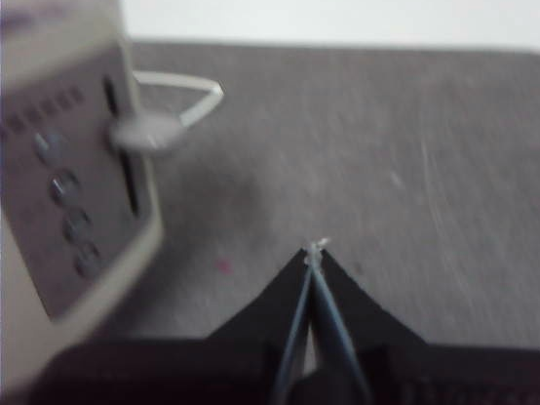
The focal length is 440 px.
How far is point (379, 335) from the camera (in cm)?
8.3
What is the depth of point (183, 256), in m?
0.303
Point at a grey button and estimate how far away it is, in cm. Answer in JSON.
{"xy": [88, 262], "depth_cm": 20.9}
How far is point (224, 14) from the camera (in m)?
0.722
